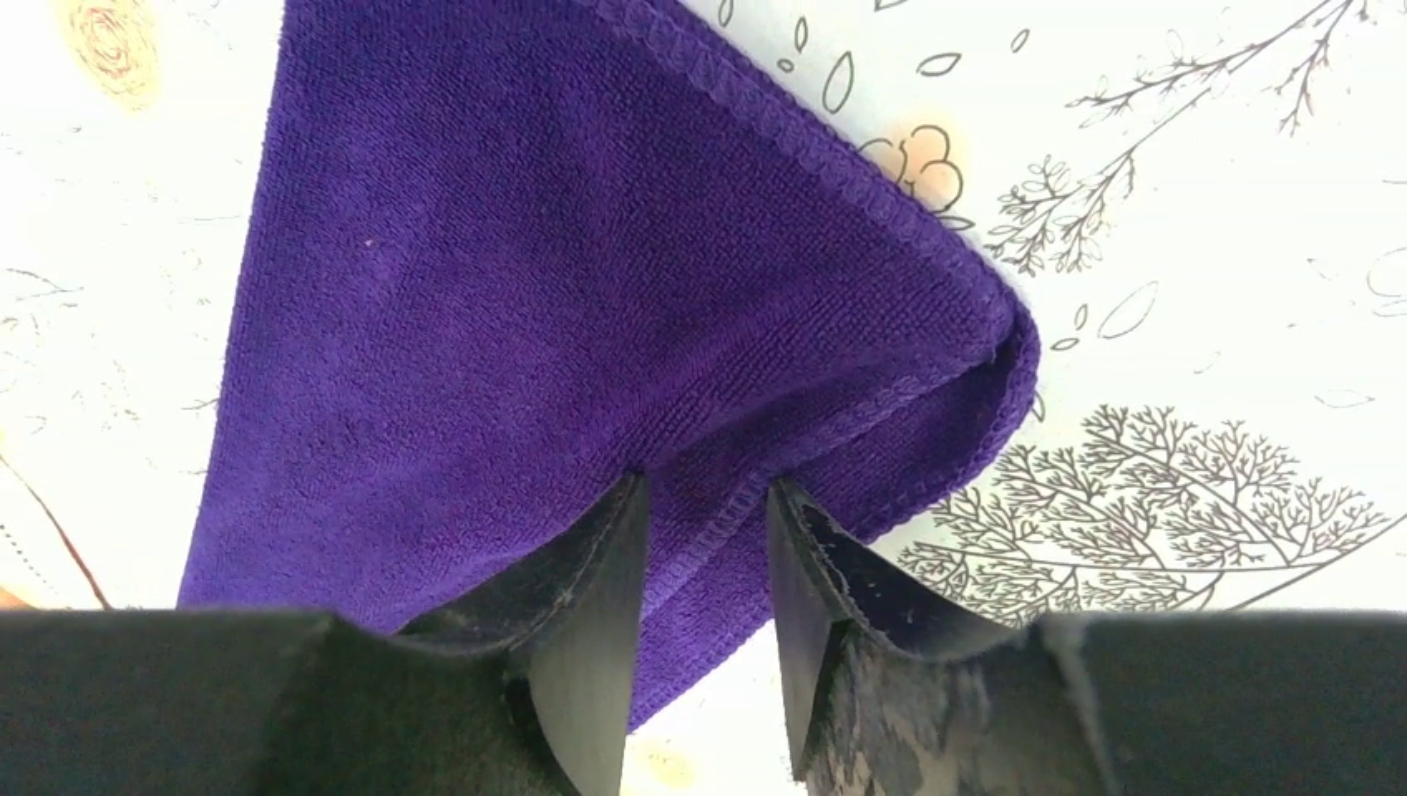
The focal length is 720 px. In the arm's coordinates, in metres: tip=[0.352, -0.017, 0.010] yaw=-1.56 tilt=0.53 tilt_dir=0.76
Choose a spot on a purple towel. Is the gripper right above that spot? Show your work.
Purple towel: pixel (593, 277)
Where the gripper would land: (710, 483)
Gap right in the image ≈ -0.025 m
Gap up in the image ≈ 0.041 m
Image right, in the arm's axes = (cos(yaw), sin(yaw)) = (cos(-1.56), sin(-1.56)) = (0.011, -1.000)
Image up, in the arm's axes = (-sin(yaw), cos(yaw)) = (1.000, 0.011)
Move = gap right * image right + gap up * image up = -0.025 * (0.011, -1.000) + 0.041 * (1.000, 0.011) = (0.041, 0.025) m
New position = tip + move = (0.352, -0.017) + (0.041, 0.025) = (0.393, 0.008) m
Length of the move = sqrt(0.041^2 + 0.025^2) = 0.048 m
Lined up (within 0.02 m)? 0.048 >= 0.02, so no
